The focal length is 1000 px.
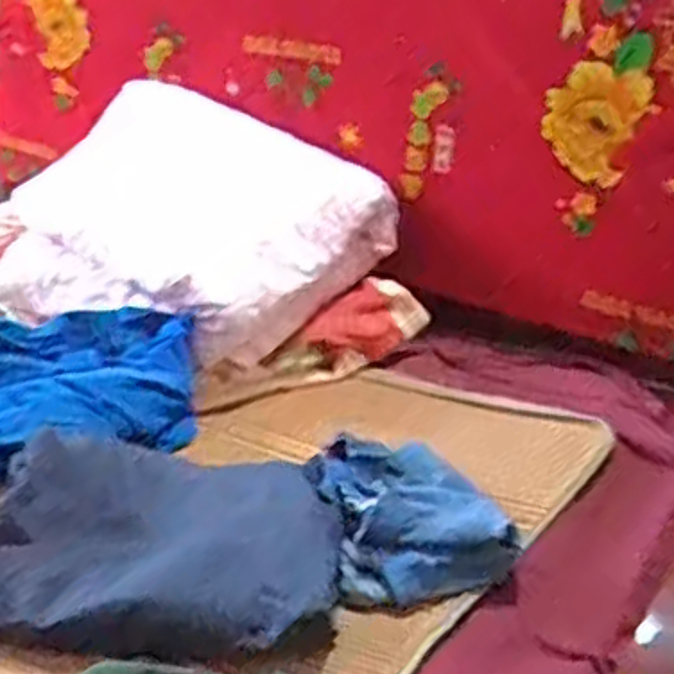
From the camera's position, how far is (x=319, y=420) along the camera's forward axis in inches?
44.28

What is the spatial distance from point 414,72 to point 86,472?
2.279 feet

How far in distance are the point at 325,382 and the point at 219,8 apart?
1.920ft

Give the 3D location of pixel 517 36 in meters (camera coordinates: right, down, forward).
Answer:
(0.209, -0.348, 1.151)

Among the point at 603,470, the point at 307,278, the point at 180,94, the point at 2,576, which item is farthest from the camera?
the point at 180,94

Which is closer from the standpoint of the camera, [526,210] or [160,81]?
[526,210]

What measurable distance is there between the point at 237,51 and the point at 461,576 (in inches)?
35.14

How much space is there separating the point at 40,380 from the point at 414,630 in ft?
1.50

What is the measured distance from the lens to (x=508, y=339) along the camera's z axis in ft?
4.00

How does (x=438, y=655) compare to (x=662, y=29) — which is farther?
(x=662, y=29)

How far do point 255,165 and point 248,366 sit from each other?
11.54 inches

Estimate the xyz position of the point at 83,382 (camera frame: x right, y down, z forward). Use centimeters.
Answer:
(-25.4, 4.6, 100.6)

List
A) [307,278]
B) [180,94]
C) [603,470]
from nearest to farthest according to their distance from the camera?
[603,470] → [307,278] → [180,94]

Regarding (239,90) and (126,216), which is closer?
(126,216)

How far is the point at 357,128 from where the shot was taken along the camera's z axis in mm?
1333

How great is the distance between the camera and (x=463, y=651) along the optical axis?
0.76m

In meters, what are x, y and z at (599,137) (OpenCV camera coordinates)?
(0.305, -0.232, 1.151)

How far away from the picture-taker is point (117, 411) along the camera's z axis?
99.6 cm

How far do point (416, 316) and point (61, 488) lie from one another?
0.56 meters

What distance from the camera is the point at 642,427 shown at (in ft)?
3.50

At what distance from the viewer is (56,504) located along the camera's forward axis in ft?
2.62

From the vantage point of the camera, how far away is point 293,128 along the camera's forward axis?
4.567 ft

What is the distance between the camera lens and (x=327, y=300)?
1.21m
